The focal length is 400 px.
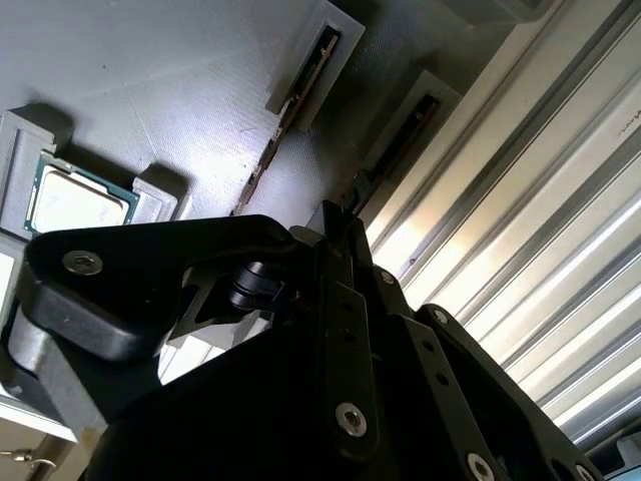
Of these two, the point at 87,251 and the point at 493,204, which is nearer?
the point at 87,251

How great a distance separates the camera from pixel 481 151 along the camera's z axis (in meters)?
0.158

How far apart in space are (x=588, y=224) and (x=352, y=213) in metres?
0.108

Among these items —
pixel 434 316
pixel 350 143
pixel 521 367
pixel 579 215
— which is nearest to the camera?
pixel 434 316

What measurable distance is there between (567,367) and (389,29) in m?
0.196

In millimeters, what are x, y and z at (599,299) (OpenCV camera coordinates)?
(136, 29, 191)

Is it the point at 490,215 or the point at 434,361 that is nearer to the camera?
the point at 434,361

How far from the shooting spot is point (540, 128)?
0.502 ft

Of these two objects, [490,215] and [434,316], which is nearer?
[434,316]

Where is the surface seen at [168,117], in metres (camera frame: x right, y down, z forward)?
(-0.056, -0.045, 0.145)

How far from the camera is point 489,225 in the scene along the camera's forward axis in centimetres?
17.3

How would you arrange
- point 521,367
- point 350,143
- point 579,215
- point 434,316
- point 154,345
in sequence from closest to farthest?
1. point 154,345
2. point 434,316
3. point 350,143
4. point 579,215
5. point 521,367

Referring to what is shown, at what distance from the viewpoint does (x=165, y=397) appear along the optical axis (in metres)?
0.063

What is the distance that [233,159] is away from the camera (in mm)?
152

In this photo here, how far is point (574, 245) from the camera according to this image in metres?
0.177

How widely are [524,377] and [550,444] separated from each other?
0.157 m

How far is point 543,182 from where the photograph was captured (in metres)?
0.163

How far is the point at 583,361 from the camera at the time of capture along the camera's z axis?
21.0 centimetres

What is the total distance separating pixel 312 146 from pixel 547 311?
0.469 ft

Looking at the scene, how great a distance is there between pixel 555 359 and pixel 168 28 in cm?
23.5

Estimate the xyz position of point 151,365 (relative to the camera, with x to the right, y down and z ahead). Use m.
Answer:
(-0.031, 0.023, 0.073)

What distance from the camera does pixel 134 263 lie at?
0.079m
